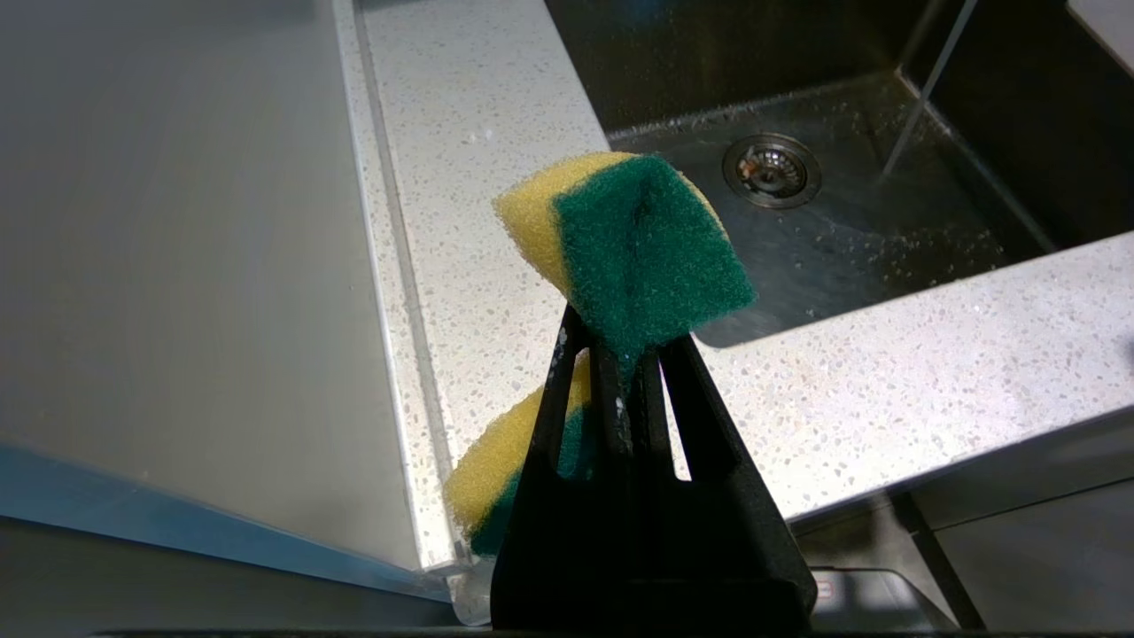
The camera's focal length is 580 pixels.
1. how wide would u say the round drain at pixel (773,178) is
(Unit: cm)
11.2
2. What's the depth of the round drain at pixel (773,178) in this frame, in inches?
26.5
